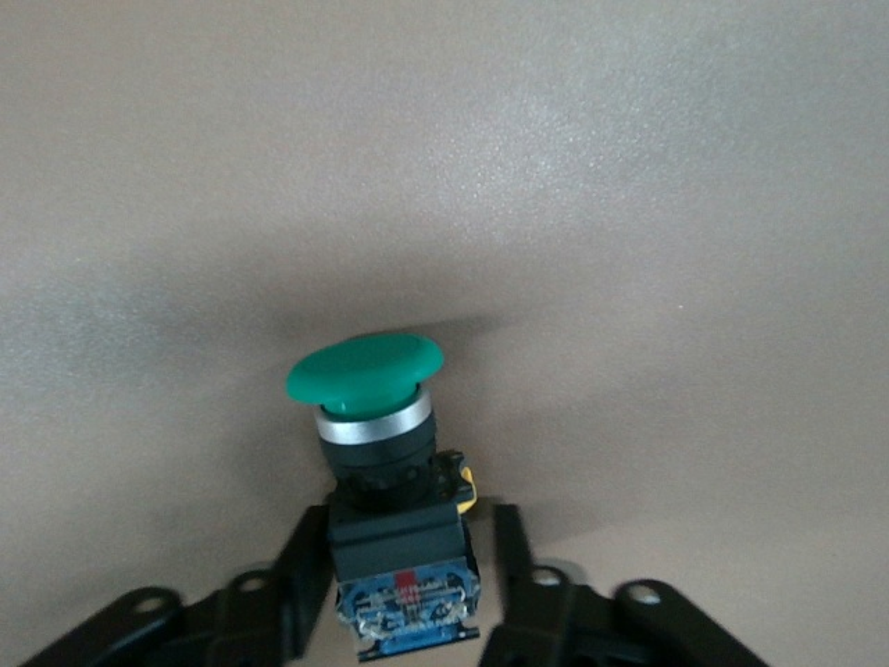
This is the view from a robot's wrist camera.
Estimate the actual length of the green-capped push button located at (359, 378). Answer in centimeters. Answer: 3.7 cm
